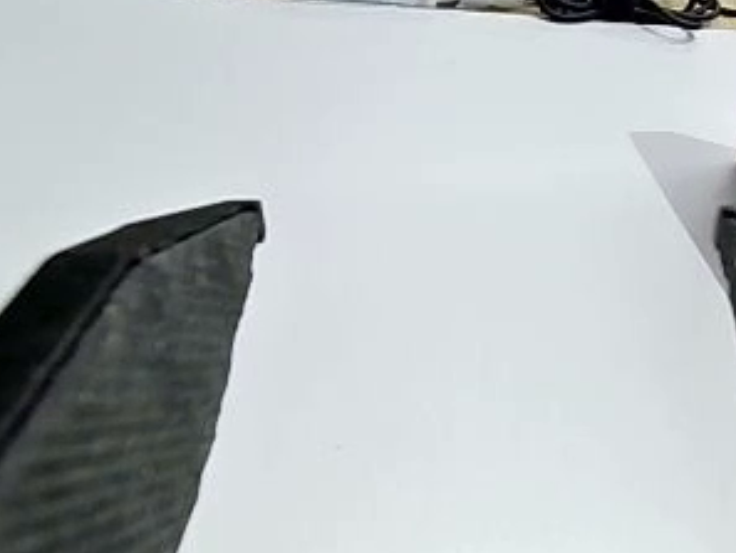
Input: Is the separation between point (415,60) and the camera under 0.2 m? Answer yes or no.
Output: no
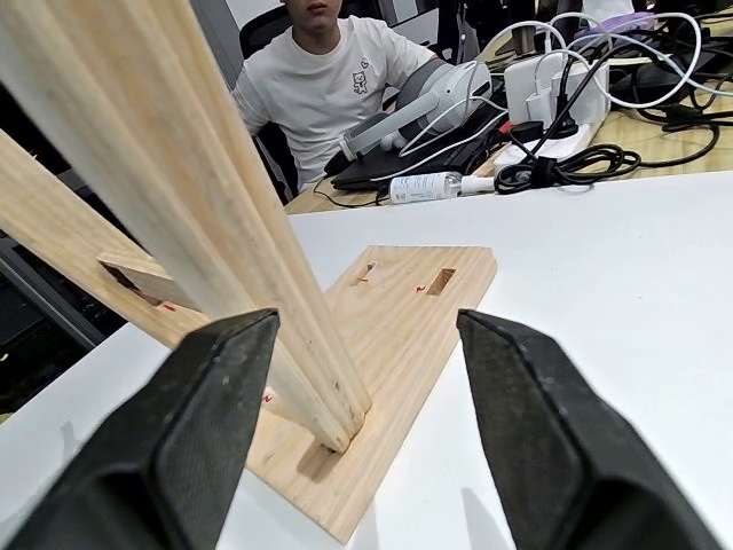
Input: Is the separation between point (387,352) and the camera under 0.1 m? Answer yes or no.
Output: no
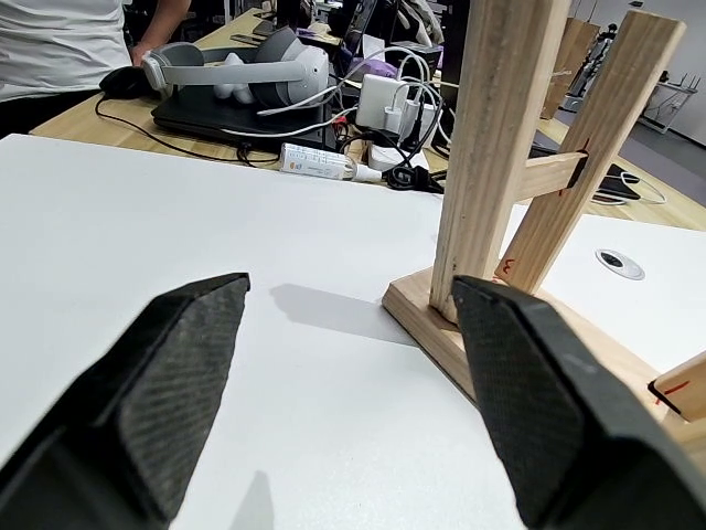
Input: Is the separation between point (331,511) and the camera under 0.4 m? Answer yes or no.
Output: yes
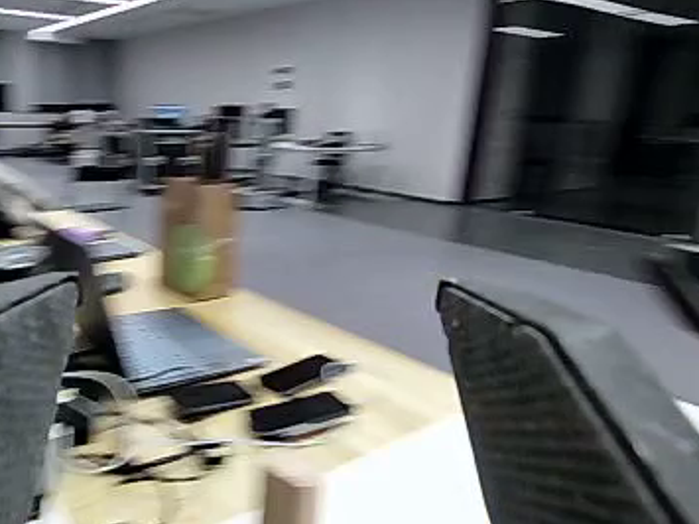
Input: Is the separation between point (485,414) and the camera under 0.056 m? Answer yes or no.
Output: no
